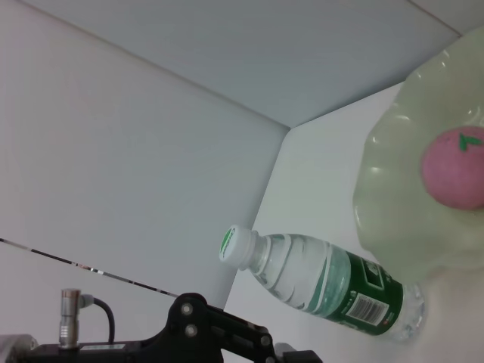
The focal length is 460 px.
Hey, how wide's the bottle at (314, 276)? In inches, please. It measures about 2.2 inches.
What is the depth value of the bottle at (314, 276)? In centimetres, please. That's 35.4 centimetres.
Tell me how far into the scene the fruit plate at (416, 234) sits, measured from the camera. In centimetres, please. About 40.2 centimetres from the camera.
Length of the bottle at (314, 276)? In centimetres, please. 17.7 centimetres.
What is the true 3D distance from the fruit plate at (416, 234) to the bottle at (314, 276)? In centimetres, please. Estimated: 11.0 centimetres.
